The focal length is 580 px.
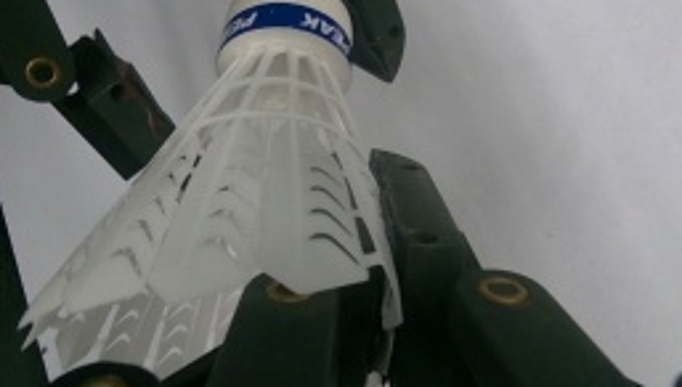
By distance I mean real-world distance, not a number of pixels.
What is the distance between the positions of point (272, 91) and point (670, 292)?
0.15 metres

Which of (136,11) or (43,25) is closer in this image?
(43,25)

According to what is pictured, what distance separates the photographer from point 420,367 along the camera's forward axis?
0.08 m

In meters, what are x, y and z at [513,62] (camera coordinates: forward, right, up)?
(0.197, 0.058, 0.045)

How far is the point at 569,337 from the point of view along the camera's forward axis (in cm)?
6.7

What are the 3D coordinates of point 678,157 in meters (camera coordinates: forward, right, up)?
(0.189, 0.108, 0.012)

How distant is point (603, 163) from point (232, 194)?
5.87 inches

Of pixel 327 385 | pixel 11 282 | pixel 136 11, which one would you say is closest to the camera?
pixel 327 385

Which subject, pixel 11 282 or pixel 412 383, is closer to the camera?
pixel 412 383

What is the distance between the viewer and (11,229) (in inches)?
7.05

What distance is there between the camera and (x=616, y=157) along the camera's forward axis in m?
0.19

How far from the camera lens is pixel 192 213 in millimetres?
75

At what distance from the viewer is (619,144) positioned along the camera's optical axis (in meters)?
0.19

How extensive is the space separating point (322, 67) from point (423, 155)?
0.344 feet

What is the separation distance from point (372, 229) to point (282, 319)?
22 mm

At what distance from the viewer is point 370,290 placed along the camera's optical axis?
0.08 metres

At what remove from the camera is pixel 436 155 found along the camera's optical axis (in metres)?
0.19

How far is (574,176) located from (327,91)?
126 mm

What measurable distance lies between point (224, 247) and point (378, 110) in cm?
12.4

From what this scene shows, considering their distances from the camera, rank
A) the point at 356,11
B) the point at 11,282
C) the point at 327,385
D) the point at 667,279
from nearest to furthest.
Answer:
the point at 327,385 < the point at 356,11 < the point at 667,279 < the point at 11,282

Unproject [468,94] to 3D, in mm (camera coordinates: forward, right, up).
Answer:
(194, 42, 33)

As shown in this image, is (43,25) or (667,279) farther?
(667,279)

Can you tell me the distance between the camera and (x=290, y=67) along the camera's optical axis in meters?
0.08
